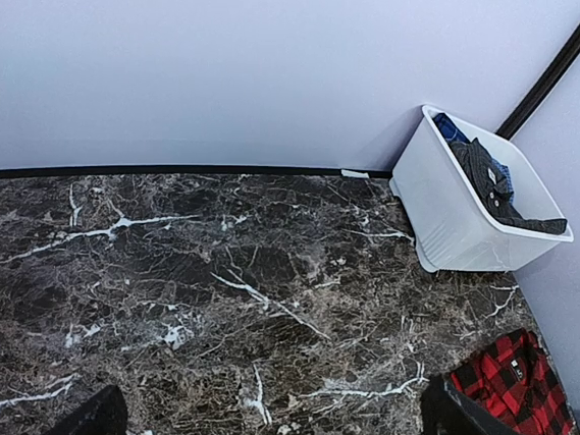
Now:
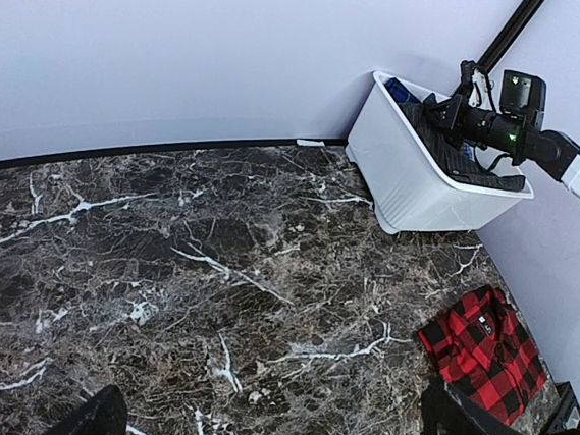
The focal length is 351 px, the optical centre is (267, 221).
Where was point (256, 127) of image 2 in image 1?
[302, 155]
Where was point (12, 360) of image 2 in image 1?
[38, 371]
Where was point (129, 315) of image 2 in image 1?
[164, 338]
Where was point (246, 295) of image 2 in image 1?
[283, 327]
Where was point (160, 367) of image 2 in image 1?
[191, 393]
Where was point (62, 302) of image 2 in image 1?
[95, 318]
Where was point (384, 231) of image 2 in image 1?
[424, 269]
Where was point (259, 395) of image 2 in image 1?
[288, 429]
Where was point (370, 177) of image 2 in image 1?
[413, 213]
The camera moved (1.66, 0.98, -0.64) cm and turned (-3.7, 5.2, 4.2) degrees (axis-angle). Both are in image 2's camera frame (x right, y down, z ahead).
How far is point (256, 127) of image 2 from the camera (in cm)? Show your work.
In image 1: (302, 155)
Lens distortion: small
With the camera's turn undone = (302, 155) rotated by (3.7, -5.2, -4.2) degrees = (265, 130)
Parallax in x = 265 − 256 = 9 px, too small to triangulate
Depth ≈ 60.3 cm
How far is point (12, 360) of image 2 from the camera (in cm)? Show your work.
In image 1: (38, 371)
Lens distortion: too large to triangulate
Depth ≈ 27.9 cm
